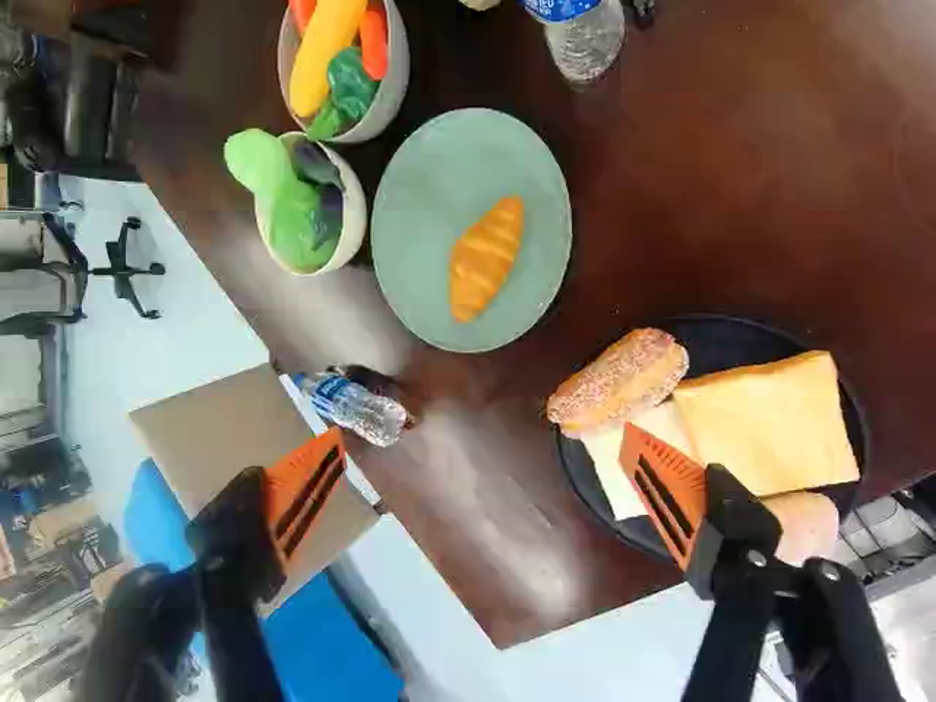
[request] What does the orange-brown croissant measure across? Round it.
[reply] ~7 cm
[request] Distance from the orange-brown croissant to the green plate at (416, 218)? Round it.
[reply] ~13 cm
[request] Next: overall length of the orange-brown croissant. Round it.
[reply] ~13 cm
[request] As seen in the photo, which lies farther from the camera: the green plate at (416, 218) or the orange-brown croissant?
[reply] the green plate
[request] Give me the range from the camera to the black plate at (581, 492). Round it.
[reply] ~40 cm
